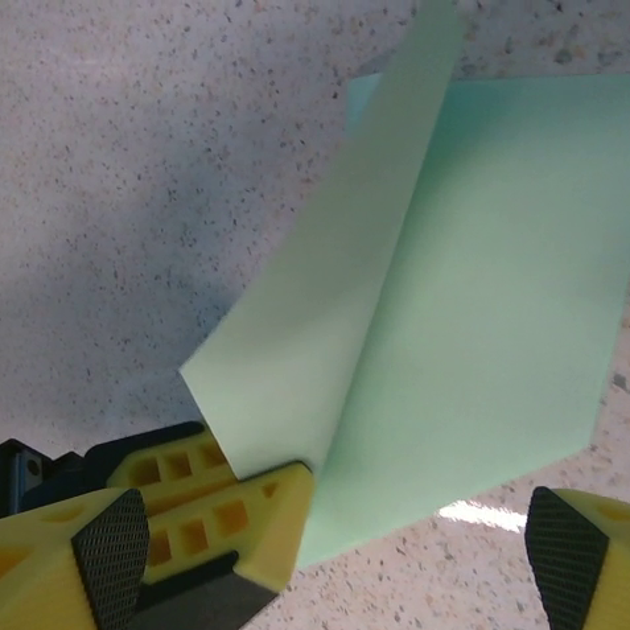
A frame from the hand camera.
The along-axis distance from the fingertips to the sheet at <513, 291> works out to 6.9 centimeters.
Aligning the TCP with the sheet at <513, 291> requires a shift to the right.
